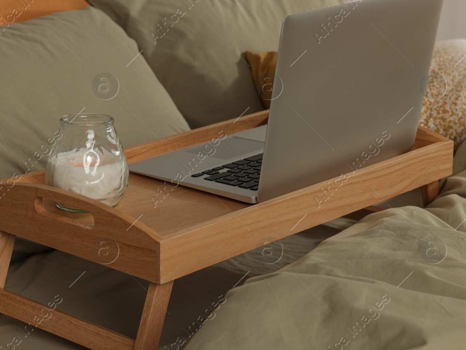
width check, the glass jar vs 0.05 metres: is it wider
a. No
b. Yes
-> b.
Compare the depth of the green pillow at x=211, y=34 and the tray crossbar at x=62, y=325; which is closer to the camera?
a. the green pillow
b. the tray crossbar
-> b.
